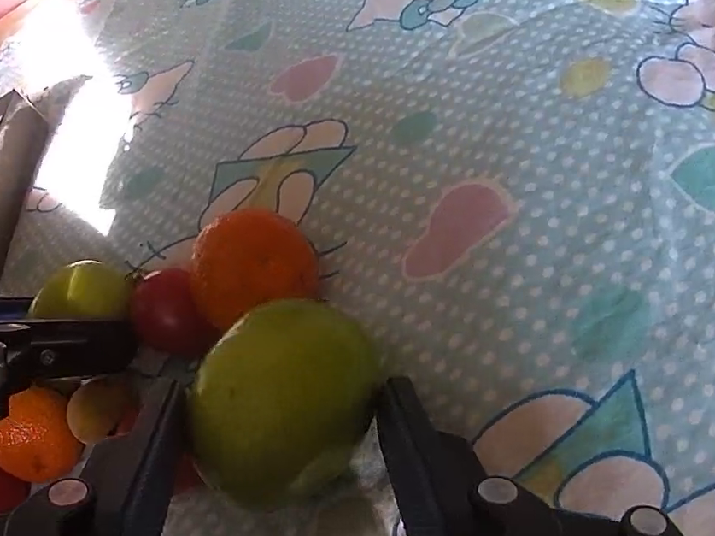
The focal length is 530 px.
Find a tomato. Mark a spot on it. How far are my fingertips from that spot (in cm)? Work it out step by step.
Where the fingertips would meet: pixel (289, 400), depth: about 12.9 cm
Tomato: pixel (164, 315), depth: about 17.4 cm
Ahead = object depth - fingertip depth = 17.4 - 12.9 = 4.5 cm
Right of the fingertips: about -4.2 cm
Down from the fingertips: about -1.7 cm
Distance = sqrt(ahead^2 + right^2 + down^2) = sqrt(4.5^2 + (-4.2)^2 + (-1.7)^2) = 6.4 cm
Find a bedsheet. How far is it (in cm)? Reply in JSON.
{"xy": [606, 106], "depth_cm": 14.4}
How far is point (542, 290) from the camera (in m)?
0.125
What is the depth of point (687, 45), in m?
0.146
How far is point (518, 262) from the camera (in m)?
0.133
